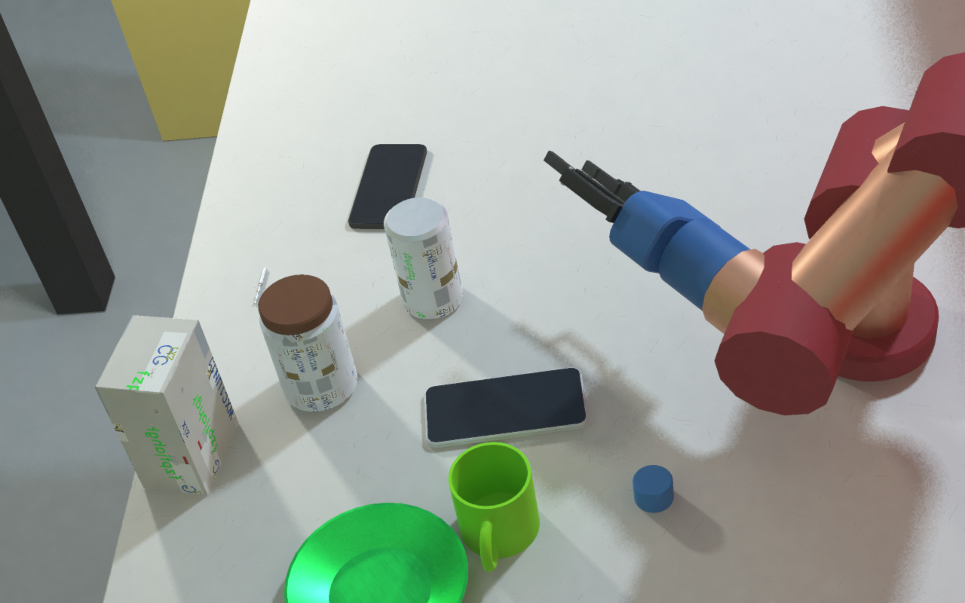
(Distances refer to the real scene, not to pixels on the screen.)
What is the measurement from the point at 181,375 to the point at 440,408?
262 millimetres

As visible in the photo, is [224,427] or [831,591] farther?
[224,427]

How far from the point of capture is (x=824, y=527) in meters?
1.310

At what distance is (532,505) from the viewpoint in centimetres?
131.5

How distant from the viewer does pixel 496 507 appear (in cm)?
127.8

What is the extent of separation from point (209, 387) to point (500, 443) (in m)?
0.297

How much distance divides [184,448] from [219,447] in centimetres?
7.1

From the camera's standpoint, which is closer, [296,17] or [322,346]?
[322,346]

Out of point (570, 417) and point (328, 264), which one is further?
point (328, 264)

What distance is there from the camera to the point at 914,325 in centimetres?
141.6

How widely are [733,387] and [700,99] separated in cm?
57.0

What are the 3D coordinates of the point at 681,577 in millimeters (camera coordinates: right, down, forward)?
(176, 244, 1293)

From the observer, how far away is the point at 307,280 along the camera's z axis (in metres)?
1.434

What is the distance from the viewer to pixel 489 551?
1271mm

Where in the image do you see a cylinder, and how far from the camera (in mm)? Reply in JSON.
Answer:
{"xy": [653, 488], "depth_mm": 1331}

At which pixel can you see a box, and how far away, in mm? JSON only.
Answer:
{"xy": [168, 404], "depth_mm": 1331}

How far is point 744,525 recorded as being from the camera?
1.322m

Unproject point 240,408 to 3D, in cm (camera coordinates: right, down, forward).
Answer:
(-24.9, 11.0, 150.3)

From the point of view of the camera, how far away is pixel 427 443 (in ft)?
4.705
